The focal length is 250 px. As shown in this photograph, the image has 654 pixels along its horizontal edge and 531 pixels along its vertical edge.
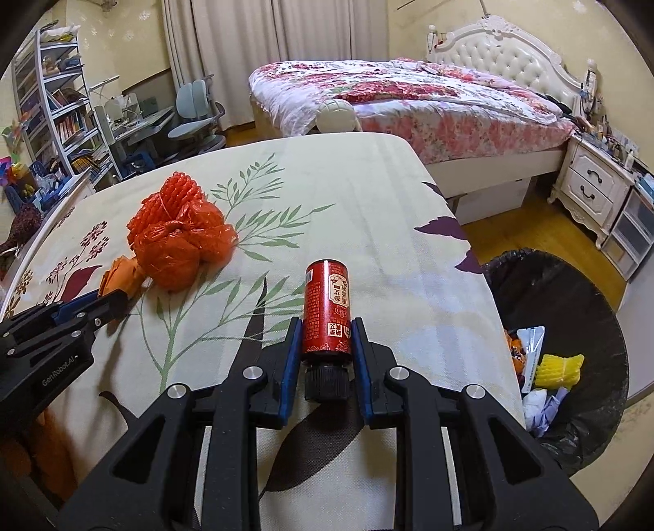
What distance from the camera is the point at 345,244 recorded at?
0.177 metres

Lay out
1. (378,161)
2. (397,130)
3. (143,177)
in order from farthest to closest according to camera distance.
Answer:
(397,130) → (143,177) → (378,161)

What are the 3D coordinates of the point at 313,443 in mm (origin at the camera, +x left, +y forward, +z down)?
(6, 95, 83)

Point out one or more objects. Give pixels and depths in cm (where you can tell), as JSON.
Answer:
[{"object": "nightstand", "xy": [593, 191]}, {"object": "black-lined trash bin", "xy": [572, 286]}, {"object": "desk chair", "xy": [192, 118], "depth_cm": 187.6}, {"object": "orange wad", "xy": [122, 274], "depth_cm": 14.5}, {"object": "white ball", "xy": [335, 116], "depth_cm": 47.6}, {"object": "bed", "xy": [408, 102], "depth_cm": 56.5}]

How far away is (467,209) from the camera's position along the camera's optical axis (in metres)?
1.016

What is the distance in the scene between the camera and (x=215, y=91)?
1.987 m

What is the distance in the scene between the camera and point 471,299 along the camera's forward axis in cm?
14.2

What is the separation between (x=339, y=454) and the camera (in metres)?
0.091

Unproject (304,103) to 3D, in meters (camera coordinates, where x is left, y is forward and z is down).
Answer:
(0.060, 0.551, -0.413)

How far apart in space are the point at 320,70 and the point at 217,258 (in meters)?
1.527

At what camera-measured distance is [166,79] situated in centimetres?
168.0

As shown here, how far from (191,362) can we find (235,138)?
2.685 m

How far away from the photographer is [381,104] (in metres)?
0.548

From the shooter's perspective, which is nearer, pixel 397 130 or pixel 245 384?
pixel 245 384

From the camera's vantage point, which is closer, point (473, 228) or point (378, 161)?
point (378, 161)

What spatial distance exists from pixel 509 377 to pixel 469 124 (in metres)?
0.825

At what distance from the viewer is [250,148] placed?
32.9cm
